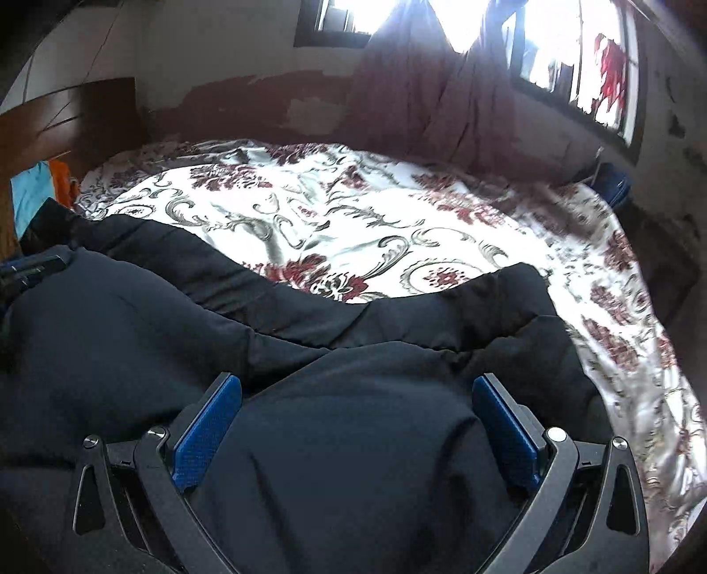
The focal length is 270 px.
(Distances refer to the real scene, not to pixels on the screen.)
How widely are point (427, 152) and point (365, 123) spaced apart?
10.11 inches

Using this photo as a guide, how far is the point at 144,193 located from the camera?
0.330m

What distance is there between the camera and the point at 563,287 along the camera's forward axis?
0.268 m

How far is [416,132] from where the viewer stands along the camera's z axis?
855 mm

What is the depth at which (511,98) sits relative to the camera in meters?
0.712

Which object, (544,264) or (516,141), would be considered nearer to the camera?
(544,264)

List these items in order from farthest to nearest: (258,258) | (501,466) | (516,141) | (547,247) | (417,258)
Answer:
(516,141) > (547,247) > (258,258) > (417,258) > (501,466)

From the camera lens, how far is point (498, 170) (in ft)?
2.918

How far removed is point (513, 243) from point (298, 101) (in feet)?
3.285

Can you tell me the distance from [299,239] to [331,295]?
0.497 feet

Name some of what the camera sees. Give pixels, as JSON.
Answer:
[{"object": "garment", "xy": [398, 313]}, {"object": "dark wooden headboard", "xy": [66, 127]}]

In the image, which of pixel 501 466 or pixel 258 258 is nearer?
pixel 501 466

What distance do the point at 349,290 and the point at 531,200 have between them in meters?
0.942

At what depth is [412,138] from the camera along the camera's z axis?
872 millimetres

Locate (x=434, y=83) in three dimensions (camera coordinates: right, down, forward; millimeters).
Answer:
(286, -773, 727)

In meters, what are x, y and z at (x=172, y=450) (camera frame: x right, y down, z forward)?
(-0.050, 0.042, 0.053)

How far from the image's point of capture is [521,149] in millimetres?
843

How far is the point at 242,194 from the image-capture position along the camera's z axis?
0.378m
